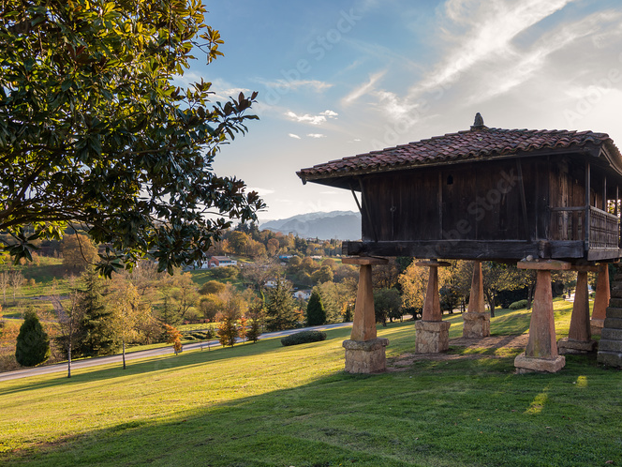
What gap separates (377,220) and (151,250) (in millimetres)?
6321

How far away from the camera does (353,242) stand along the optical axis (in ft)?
37.2

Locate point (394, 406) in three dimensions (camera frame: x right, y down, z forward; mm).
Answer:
(1595, 3250, 7520)

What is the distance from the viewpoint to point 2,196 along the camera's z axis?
7189 millimetres

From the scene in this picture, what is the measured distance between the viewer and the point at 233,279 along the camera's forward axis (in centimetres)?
6964

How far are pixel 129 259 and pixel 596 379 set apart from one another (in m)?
9.32

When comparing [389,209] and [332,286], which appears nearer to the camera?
[389,209]

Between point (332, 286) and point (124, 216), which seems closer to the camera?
point (124, 216)

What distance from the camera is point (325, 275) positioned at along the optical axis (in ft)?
224

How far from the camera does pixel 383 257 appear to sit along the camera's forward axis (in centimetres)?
1118

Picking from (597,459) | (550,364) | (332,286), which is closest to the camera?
(597,459)

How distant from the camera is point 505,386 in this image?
8174mm

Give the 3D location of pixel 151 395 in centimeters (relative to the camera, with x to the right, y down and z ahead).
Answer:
(-457, 475, 1260)

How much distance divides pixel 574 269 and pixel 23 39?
12.8 metres

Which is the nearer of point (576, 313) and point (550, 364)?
point (550, 364)

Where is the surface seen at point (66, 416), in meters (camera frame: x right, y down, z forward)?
(-5.61, 4.31, 10.29)

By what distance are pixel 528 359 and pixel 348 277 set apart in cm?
4500

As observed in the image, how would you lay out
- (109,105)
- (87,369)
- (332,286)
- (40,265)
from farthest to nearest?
(40,265), (332,286), (87,369), (109,105)

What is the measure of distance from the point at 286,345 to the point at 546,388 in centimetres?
2062

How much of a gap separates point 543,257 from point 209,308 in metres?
49.2

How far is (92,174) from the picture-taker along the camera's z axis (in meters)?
5.60

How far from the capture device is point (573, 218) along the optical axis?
31.7 feet

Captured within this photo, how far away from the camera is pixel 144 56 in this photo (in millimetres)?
6365
